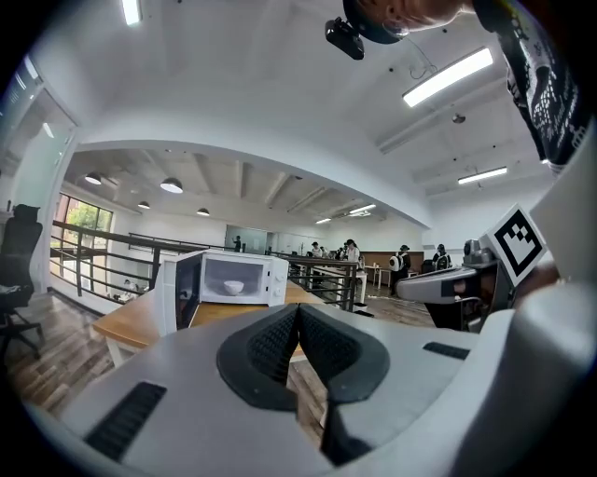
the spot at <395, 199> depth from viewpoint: 2.6 meters
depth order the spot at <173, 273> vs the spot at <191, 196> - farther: The spot at <191, 196>
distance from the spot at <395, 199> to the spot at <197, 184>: 6.1 meters
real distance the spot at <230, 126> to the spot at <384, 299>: 4.8 meters
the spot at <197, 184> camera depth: 4.4 meters
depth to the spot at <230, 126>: 1.4 meters
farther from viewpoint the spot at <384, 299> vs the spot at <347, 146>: The spot at <384, 299>
